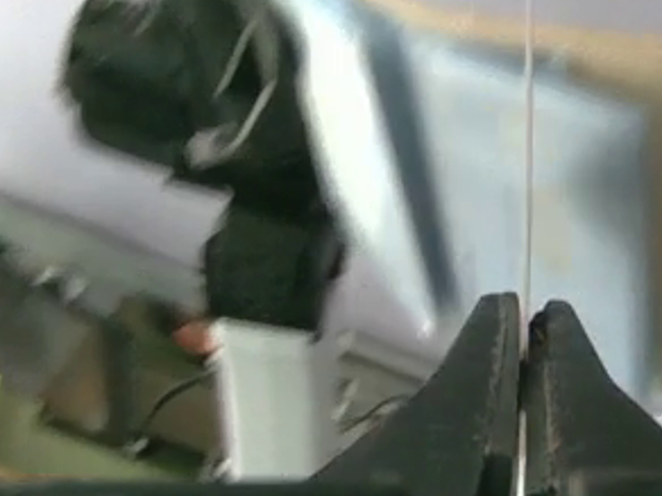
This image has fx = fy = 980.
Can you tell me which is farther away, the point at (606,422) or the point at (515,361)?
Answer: The point at (515,361).
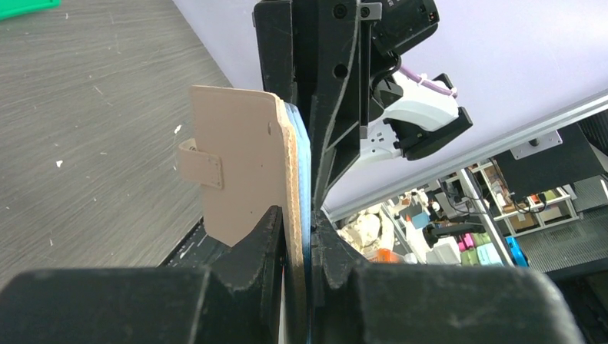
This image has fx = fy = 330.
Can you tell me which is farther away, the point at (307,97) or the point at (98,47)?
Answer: The point at (98,47).
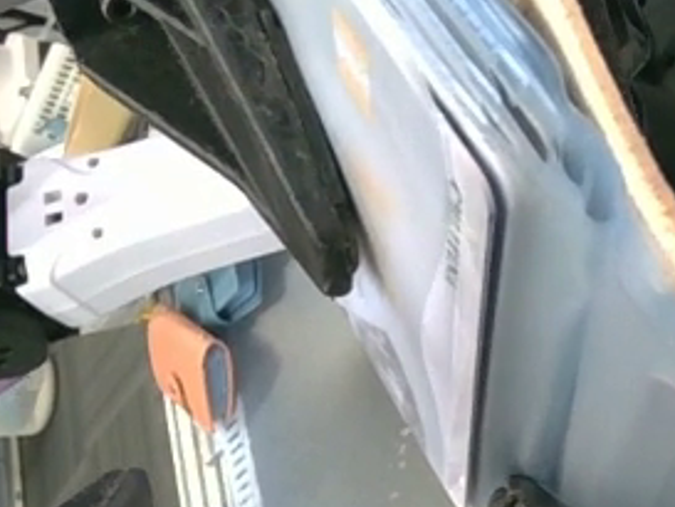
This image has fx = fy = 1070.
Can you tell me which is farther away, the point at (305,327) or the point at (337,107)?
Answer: The point at (305,327).
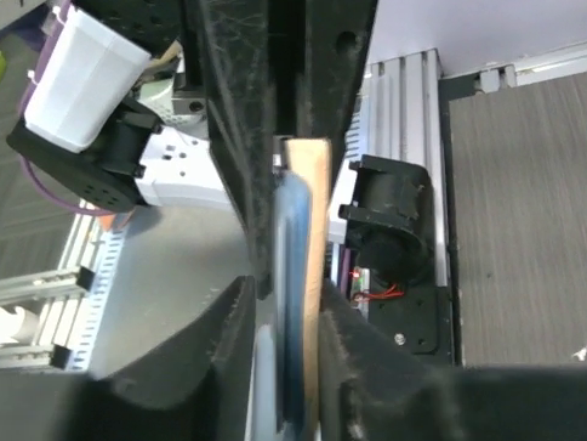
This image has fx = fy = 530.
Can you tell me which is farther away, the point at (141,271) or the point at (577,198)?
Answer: The point at (141,271).
